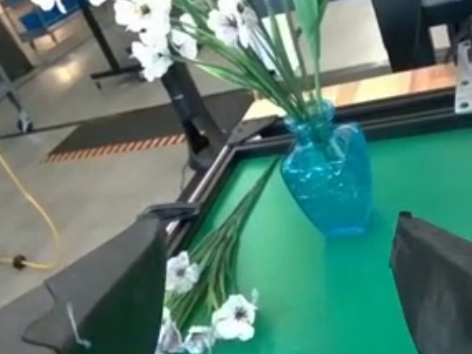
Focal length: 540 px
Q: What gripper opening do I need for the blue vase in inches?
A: Around 3.2 inches across.
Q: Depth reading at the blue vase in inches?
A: 18.5 inches or so.
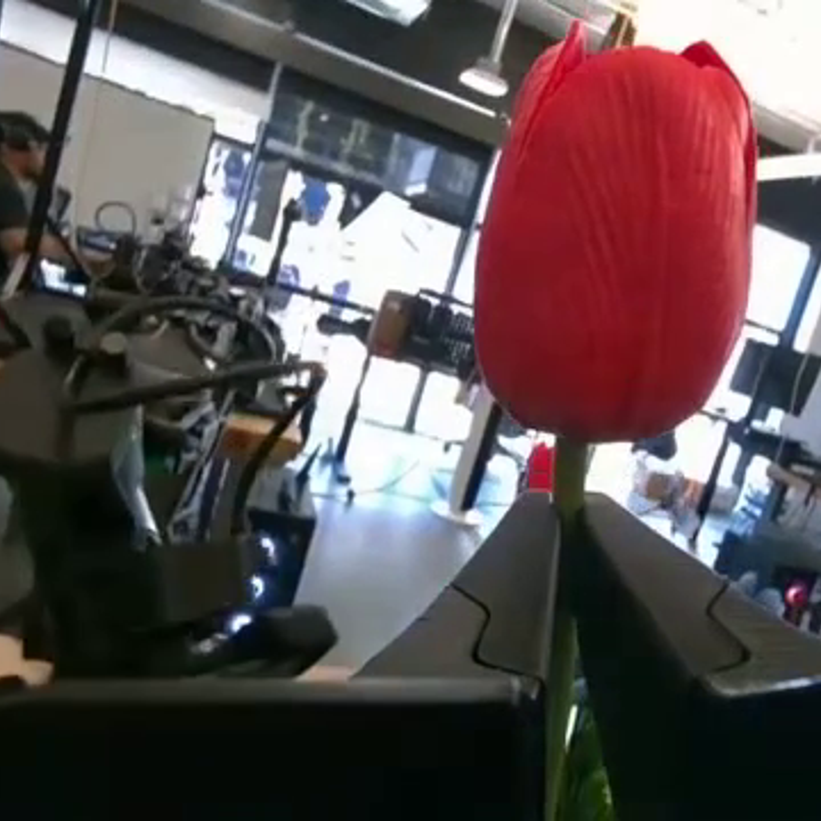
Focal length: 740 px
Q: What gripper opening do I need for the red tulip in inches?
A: Around 1.3 inches across.
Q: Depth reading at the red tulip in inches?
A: 3.5 inches or so.
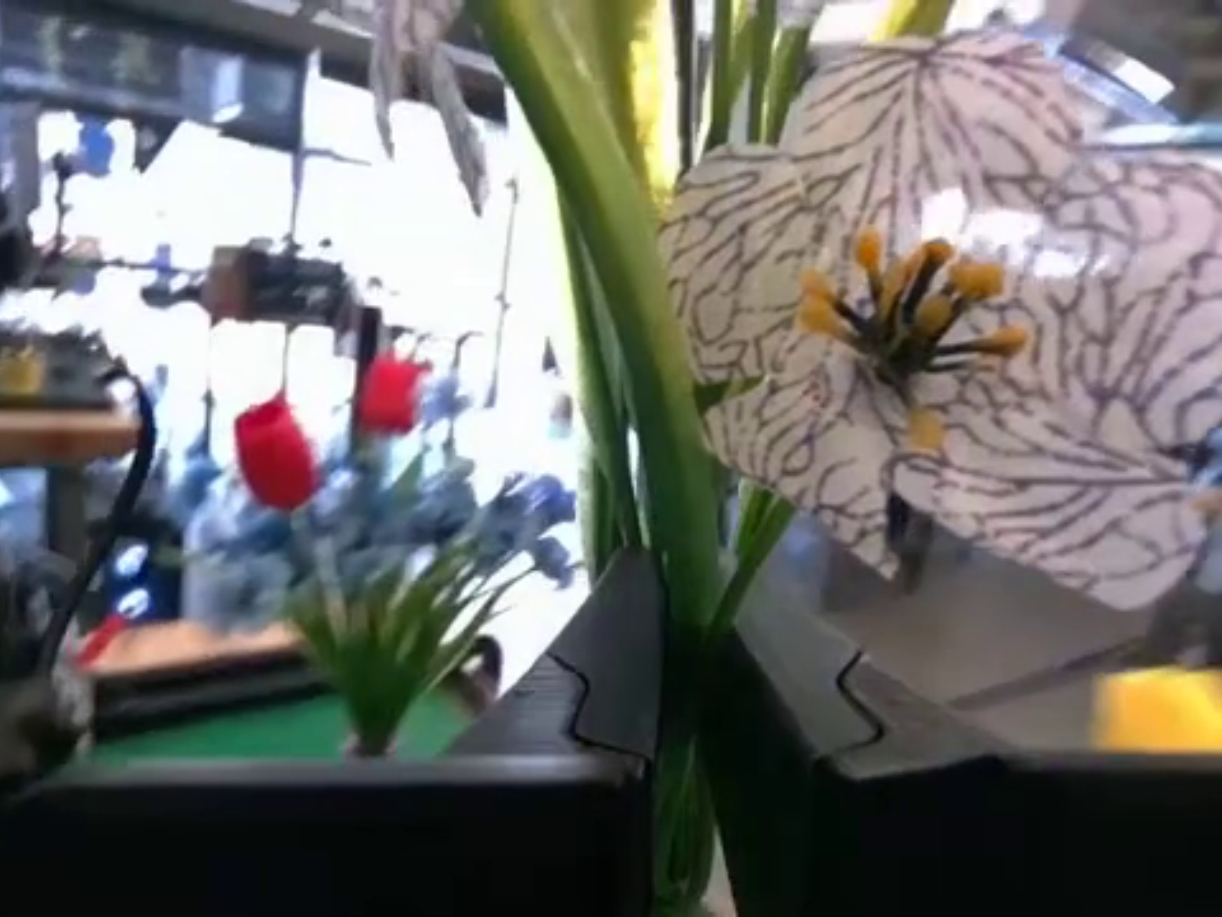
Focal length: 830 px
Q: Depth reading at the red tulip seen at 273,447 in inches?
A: 14.9 inches or so.
